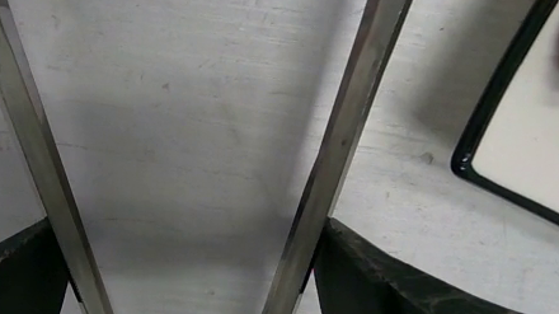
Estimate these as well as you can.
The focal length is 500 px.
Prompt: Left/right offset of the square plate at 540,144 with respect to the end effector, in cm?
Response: 9.0 cm right

